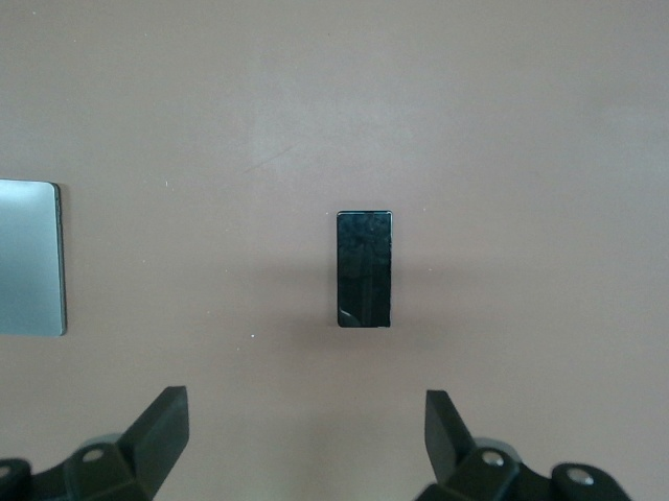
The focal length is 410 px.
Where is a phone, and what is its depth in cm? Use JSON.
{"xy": [363, 230], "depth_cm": 52.7}
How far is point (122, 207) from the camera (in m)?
0.535
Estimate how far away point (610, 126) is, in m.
0.513
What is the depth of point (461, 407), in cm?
57.1
